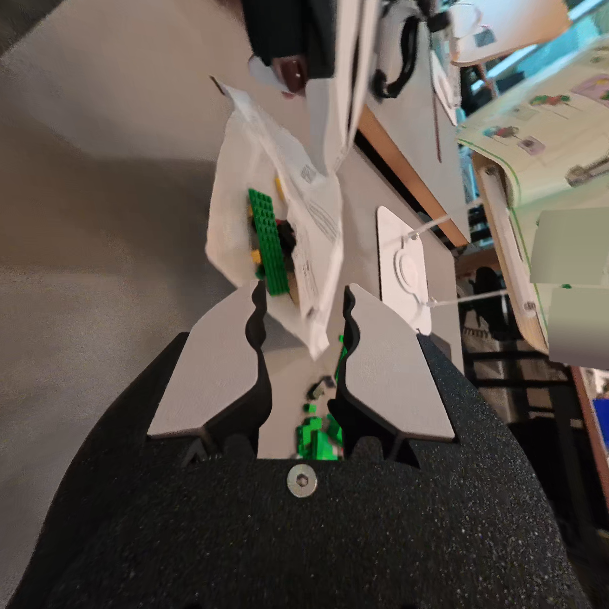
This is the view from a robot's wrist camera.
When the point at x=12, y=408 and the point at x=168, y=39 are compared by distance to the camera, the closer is the point at x=12, y=408.
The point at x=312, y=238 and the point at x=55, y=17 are 26.0cm apart.
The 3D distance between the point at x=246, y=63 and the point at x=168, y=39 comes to 9.7cm.
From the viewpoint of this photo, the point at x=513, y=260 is 33.4cm away.
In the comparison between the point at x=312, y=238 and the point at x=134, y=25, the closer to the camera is the point at x=312, y=238.
